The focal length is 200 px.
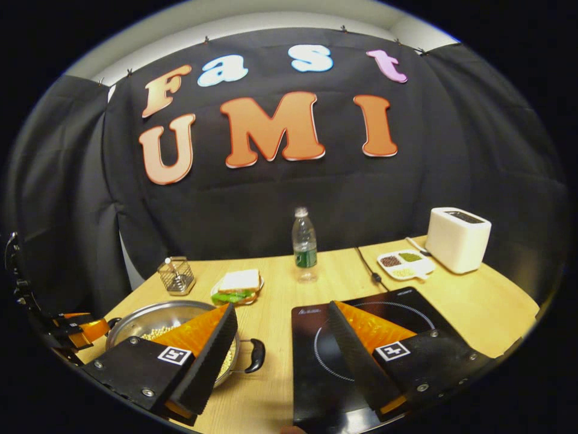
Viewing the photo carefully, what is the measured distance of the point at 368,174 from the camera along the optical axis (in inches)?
27.03

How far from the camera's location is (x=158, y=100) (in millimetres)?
570

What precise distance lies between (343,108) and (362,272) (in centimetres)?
67.9

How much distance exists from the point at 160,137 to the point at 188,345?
0.876 metres

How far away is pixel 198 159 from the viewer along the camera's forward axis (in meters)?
0.654

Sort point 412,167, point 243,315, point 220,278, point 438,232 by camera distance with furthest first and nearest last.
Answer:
point 412,167
point 220,278
point 438,232
point 243,315

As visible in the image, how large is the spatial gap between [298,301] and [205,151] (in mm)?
663

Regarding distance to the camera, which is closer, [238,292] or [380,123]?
[238,292]

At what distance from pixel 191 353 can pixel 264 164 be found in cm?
67.6

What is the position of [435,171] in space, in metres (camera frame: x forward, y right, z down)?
(0.681, 0.691, -0.245)

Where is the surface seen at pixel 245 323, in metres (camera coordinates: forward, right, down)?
(0.363, -0.094, 0.272)

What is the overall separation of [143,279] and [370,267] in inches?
41.39

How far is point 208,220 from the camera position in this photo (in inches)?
28.04

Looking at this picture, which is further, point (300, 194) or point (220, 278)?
point (300, 194)

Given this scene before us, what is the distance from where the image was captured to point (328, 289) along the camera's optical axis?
0.477 metres

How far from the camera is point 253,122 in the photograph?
627 mm

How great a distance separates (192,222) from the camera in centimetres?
71.2

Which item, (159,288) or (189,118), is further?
(189,118)

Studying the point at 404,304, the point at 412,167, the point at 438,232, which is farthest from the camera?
the point at 412,167

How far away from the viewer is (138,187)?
0.679 m

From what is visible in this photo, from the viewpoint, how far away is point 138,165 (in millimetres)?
649

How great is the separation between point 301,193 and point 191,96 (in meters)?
0.675

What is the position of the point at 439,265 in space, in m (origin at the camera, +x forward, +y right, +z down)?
(0.448, 0.478, 0.167)
